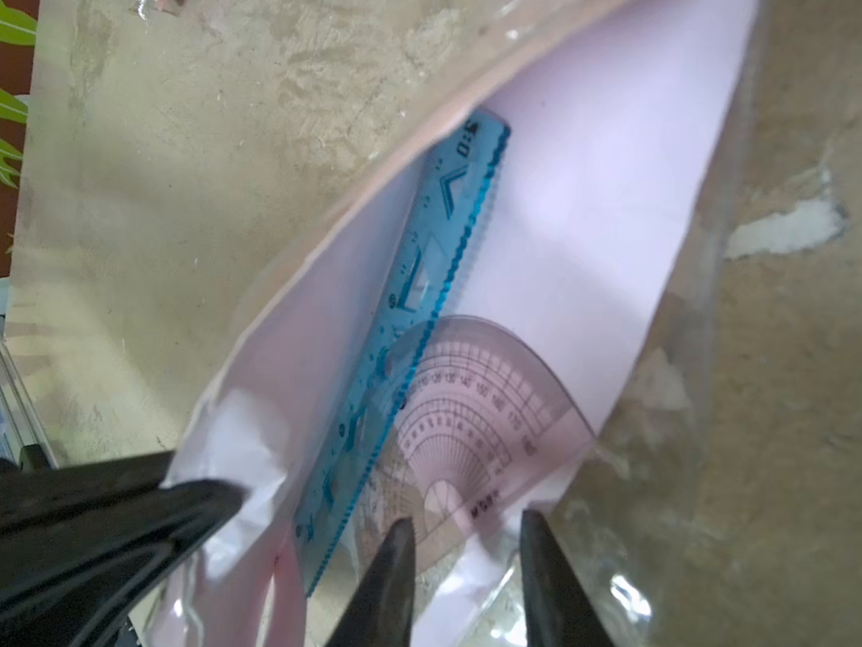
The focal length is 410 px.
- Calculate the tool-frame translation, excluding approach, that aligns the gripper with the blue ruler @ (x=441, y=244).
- 0.8 centimetres to the left, 5.1 centimetres up
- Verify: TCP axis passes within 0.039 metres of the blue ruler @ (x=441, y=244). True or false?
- false
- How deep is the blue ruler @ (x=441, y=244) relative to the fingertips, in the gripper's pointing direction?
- around 5.0 centimetres
